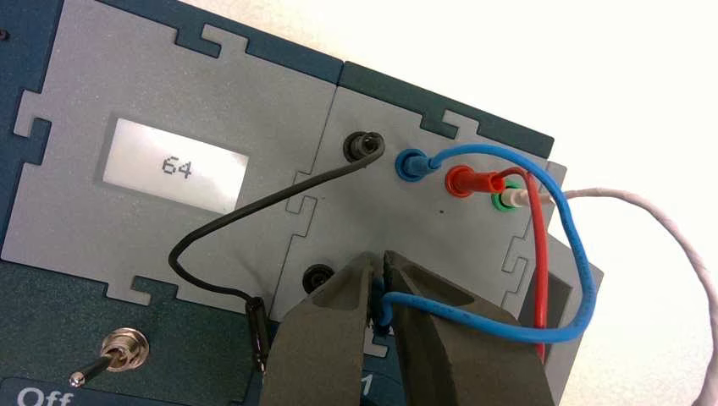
In a frame centered on the red plug with image x pointing right, is the x coordinate of the white display positive or negative? Negative.
Of the red plug or the white display, which one would someone be wrong to call the one on the left in this photo? The red plug.
